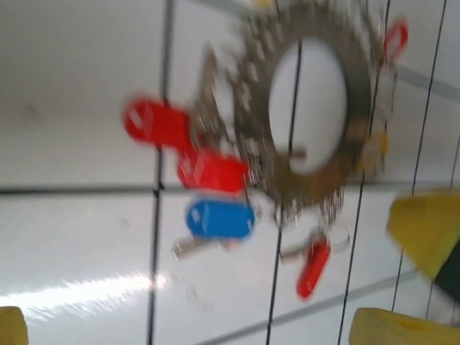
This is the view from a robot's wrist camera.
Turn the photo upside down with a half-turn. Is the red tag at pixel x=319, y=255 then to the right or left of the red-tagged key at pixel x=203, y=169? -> Left.
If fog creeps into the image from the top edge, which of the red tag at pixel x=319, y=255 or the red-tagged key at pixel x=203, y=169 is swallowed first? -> The red-tagged key.
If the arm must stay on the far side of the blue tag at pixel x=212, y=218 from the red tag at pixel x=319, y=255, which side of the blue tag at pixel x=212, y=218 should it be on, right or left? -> Left.
